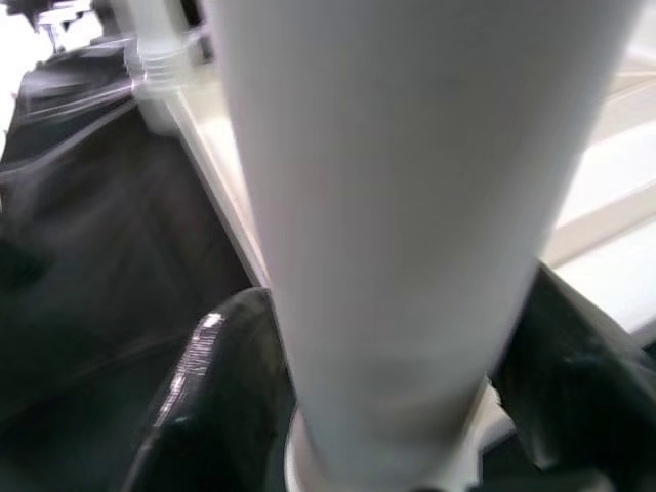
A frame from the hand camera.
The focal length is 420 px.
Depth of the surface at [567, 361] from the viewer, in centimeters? Close to 5.9 centimeters.
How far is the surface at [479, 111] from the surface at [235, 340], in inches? Best guess: 2.0 inches.
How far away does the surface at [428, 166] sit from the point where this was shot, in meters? It's 0.047 meters away.
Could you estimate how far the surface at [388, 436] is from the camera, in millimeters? I'd say 68 millimeters.
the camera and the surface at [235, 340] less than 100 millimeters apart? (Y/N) Y
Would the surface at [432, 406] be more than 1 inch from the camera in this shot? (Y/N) Y
